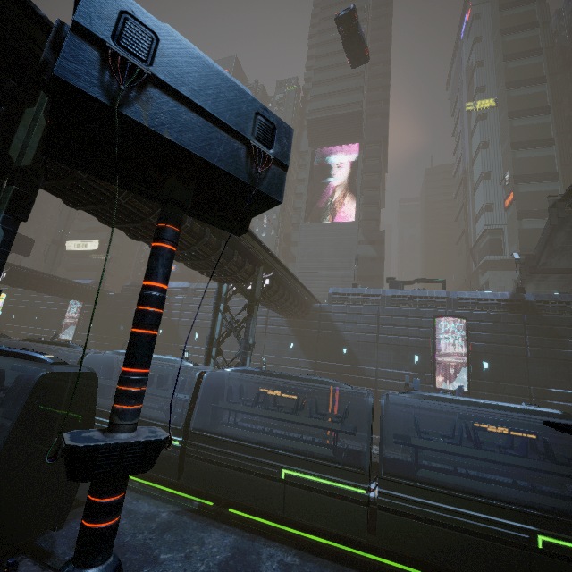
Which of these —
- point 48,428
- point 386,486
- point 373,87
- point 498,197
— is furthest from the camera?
point 373,87

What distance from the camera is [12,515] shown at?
311 inches

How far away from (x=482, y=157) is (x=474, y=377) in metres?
42.1

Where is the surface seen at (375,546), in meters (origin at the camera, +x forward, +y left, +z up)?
(10.59, -3.32, -9.64)

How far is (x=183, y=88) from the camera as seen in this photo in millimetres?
3168

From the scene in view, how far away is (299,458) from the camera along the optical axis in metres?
11.4

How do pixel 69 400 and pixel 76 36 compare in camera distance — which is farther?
pixel 69 400

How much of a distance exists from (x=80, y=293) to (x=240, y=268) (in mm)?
32132

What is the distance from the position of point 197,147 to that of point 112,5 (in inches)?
55.5

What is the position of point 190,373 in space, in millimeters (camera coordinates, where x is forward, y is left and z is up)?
(33625, 11191, -10245)

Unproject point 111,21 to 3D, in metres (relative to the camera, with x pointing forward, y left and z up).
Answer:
(2.74, 1.67, 2.53)

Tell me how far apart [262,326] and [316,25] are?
69.8 m

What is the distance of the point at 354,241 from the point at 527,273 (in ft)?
68.5

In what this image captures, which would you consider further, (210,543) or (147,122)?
(210,543)

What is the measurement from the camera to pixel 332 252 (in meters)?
43.9

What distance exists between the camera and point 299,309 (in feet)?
91.1

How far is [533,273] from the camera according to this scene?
28453 millimetres

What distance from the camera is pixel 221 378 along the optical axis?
50.5 feet

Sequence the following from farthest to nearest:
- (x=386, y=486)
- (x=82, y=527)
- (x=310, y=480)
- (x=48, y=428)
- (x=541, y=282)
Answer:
(x=541, y=282) → (x=310, y=480) → (x=386, y=486) → (x=48, y=428) → (x=82, y=527)

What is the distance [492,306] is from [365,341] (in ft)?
38.7

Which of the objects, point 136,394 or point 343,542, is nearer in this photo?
point 136,394

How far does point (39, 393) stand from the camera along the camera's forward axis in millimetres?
8453

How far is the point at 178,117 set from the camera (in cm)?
312
